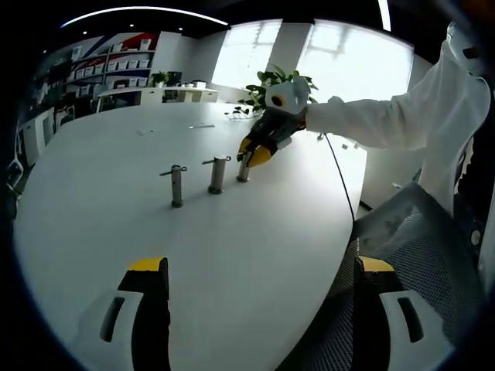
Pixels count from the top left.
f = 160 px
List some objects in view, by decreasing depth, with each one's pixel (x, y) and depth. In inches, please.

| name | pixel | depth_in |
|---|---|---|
| green potted plant | [160, 78] | 87.2 |
| green potted plant | [257, 103] | 30.6 |

